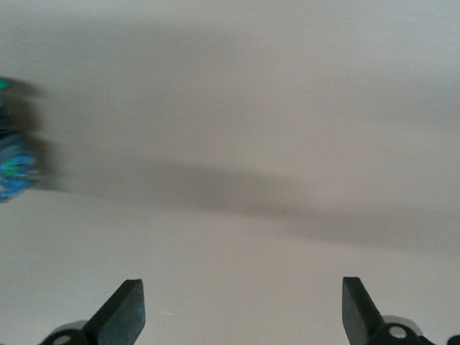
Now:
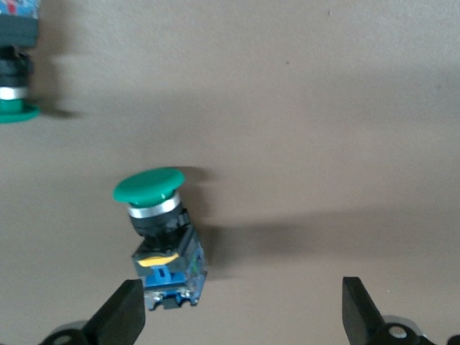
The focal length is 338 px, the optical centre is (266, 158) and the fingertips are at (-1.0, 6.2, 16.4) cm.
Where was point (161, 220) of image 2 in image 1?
out of view
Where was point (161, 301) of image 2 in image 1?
out of view
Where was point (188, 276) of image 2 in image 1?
out of view
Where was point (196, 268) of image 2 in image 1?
[12, 172]
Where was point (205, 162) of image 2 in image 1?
[31, 77]
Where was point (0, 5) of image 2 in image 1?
out of view
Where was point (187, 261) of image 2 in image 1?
out of view
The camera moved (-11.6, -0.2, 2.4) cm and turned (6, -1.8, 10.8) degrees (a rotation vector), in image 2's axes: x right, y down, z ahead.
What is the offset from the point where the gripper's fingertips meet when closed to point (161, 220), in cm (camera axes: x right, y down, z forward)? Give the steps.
Same point in image 1: out of view, so can't triangulate
Estimated depth ~ 18.6 cm
Right of the camera = (x - centre x) * depth / focal length = (161 - 266) * 18.6 / 338 = -5.8 cm
Down from the camera = (y - centre y) * depth / focal length = (220 - 158) * 18.6 / 338 = 3.4 cm
Offset = (right, down, depth) - fingertips = (-5.8, 3.4, 18.6) - (-1.0, 6.2, 16.4) = (-4.8, -2.8, 2.2) cm
Between the fingers? no
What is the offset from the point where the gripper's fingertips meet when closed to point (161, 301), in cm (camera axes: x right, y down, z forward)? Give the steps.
Same point in image 1: out of view, so can't triangulate
Estimated depth ~ 19.7 cm
Right of the camera = (x - centre x) * depth / focal length = (161 - 266) * 19.7 / 338 = -6.1 cm
Down from the camera = (y - centre y) * depth / focal length = (301 - 158) * 19.7 / 338 = 8.3 cm
Offset = (right, down, depth) - fingertips = (-6.1, 8.3, 19.7) - (-1.0, 6.2, 16.4) = (-5.1, 2.1, 3.3) cm
Between the fingers? no
